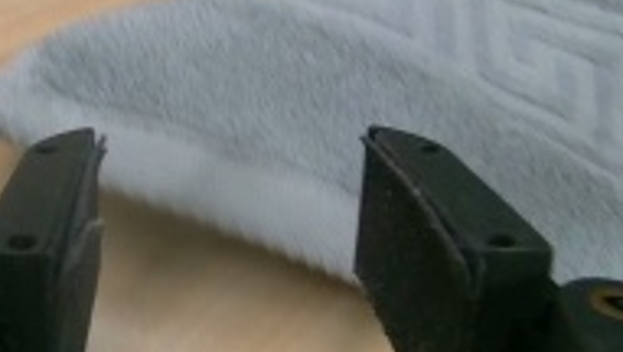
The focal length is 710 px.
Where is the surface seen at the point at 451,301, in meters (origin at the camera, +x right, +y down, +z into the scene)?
(0.014, 0.013, 0.081)

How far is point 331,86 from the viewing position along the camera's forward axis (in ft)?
0.520

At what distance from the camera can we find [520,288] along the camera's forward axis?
0.256 feet

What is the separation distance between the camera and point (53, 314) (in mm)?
70

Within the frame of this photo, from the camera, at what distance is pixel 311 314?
0.527 ft

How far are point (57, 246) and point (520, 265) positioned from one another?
4.7 centimetres

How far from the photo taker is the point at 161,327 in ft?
0.466

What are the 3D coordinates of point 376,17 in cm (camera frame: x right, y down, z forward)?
(1.5, -3.8, 17.6)

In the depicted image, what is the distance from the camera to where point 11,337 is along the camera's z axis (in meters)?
0.069

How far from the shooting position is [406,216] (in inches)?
3.61

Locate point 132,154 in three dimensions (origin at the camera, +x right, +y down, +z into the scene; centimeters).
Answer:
(-3.5, -0.4, 13.3)

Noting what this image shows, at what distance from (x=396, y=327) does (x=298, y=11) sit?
3.44 inches

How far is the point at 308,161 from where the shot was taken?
151 millimetres

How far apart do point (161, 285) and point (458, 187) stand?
3.07 inches

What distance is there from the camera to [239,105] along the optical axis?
14.5 cm

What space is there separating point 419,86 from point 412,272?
9.0 centimetres

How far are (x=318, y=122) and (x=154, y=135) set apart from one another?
37 mm
